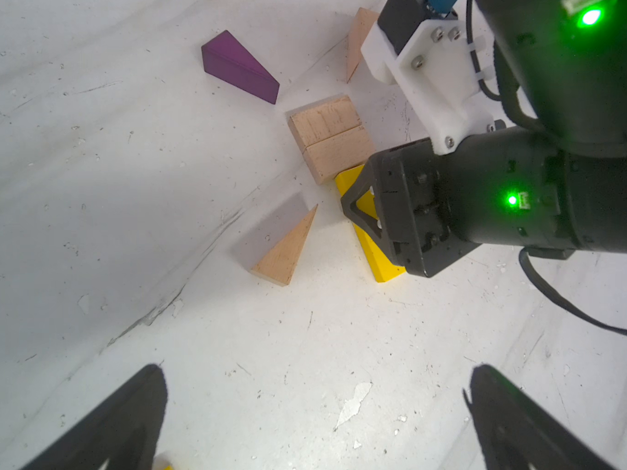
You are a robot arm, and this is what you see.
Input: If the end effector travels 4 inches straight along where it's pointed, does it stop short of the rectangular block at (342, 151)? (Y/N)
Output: Y
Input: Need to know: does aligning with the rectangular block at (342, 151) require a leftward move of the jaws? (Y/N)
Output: N
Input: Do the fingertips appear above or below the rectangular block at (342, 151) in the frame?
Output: below
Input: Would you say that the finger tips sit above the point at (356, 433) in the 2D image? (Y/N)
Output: Y
